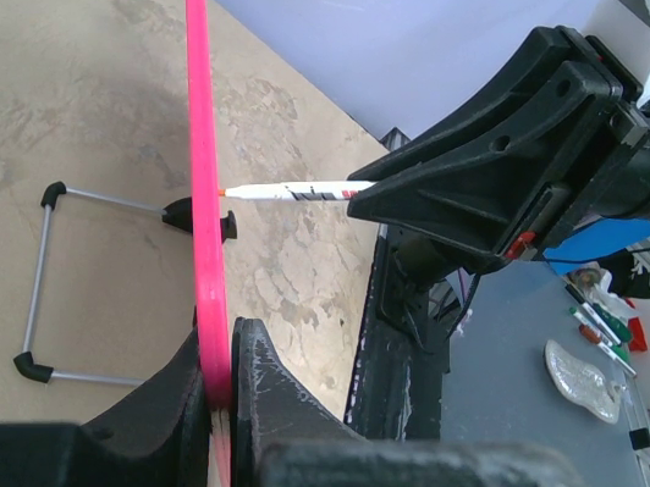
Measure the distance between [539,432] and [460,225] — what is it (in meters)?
0.519

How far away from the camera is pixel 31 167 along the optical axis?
391 millimetres

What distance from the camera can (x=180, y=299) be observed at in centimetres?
42.7

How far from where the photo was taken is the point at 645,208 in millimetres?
276

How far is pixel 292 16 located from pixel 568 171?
24.46 inches

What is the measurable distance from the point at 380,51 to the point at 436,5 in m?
0.098

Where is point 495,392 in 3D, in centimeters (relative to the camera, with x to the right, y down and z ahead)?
(20.8, 18.5, 67.8)

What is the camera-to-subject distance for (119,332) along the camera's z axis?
0.373 meters

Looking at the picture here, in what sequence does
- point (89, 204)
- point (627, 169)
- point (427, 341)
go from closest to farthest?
point (627, 169), point (89, 204), point (427, 341)

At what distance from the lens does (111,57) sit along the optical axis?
52.2 cm

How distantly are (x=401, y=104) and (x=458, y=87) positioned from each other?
87mm

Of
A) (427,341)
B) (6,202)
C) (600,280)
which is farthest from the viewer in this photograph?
(600,280)

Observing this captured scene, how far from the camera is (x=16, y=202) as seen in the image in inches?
14.44

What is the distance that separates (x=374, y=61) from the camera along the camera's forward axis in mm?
802

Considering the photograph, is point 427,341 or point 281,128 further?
point 281,128

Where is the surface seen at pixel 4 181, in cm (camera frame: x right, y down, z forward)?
(-24.2, -4.7, 36.9)

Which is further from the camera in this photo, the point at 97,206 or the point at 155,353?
the point at 97,206

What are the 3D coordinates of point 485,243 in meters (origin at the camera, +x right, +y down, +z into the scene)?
(0.083, 0.000, 0.288)

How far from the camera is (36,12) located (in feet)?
1.576

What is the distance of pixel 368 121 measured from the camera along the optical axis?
2.855 ft

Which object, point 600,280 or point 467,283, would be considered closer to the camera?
point 467,283

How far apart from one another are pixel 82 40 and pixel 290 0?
354 mm

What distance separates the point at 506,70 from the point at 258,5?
0.600 meters
